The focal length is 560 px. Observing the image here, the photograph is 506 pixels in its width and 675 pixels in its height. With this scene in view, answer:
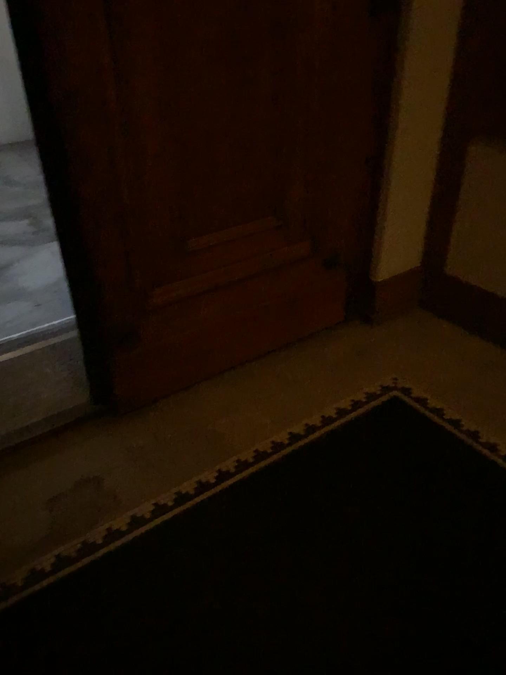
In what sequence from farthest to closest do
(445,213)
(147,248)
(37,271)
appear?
(37,271), (445,213), (147,248)

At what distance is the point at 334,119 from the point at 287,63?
1.03 ft

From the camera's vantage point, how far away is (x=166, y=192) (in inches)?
73.3

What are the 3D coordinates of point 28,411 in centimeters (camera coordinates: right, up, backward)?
(-86, -31, -216)

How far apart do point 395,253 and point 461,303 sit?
1.32 ft

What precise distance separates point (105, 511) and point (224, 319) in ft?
2.83

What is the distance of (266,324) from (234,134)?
2.68ft

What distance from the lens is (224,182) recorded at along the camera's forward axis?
1989 mm

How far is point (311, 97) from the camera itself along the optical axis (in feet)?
6.61

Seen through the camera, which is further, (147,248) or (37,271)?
(37,271)

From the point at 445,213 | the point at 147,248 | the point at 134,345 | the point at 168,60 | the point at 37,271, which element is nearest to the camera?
the point at 168,60

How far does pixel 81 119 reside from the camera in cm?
160

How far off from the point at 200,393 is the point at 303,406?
42cm

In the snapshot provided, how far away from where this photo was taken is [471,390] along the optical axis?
2264 millimetres

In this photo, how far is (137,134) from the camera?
1.71 meters

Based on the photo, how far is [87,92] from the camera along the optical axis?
1568mm

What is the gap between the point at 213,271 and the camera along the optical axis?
2129 mm

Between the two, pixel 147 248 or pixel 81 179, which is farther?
pixel 147 248

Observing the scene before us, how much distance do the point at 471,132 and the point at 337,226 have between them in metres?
0.68

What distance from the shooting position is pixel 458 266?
8.56 ft

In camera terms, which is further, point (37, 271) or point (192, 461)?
point (37, 271)

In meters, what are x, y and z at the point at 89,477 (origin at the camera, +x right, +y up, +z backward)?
(-0.55, -0.50, -1.90)

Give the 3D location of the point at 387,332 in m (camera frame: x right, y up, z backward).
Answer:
(0.64, -0.01, -2.63)
